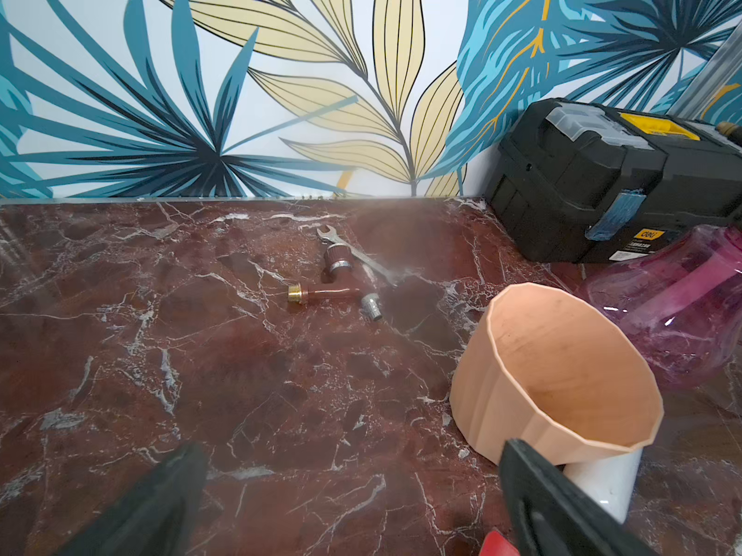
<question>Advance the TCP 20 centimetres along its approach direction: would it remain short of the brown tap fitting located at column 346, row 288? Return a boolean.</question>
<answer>True</answer>
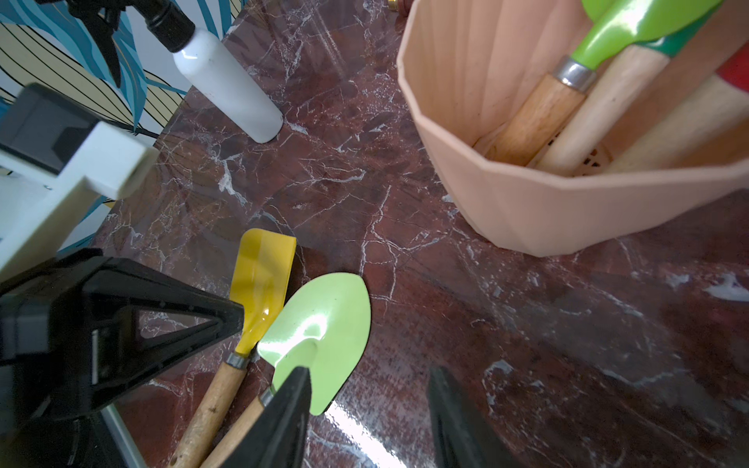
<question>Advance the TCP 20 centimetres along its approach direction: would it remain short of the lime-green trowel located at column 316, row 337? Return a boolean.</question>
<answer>False</answer>
